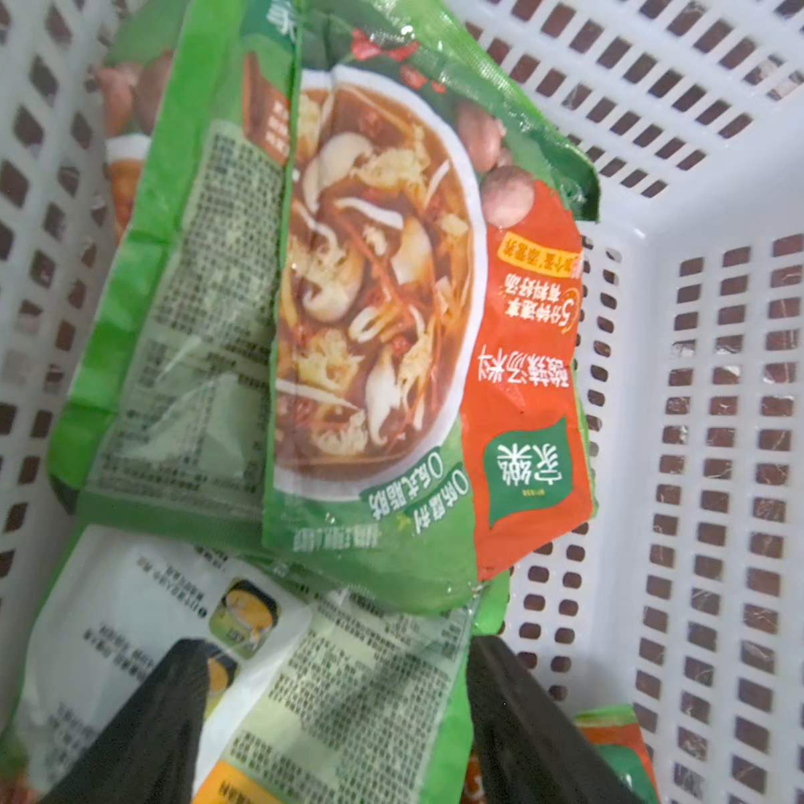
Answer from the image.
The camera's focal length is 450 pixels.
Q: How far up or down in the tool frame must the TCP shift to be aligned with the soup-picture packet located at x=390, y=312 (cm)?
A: Up: 5.3 centimeters
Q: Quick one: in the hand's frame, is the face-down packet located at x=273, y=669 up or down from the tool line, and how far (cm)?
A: Down: 2.9 centimeters
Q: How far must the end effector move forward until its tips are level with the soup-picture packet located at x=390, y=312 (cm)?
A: 5.8 centimeters
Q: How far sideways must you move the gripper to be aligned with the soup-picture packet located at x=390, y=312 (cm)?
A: Right: 1.5 centimeters
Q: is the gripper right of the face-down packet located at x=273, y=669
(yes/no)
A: Yes
